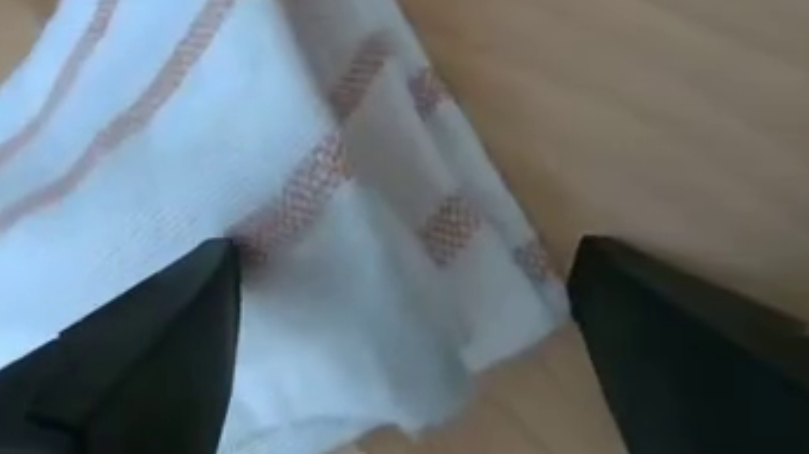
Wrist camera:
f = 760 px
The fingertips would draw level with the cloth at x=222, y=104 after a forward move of 2.8 cm.
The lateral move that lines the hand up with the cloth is 3.2 cm left.
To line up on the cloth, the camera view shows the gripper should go up.
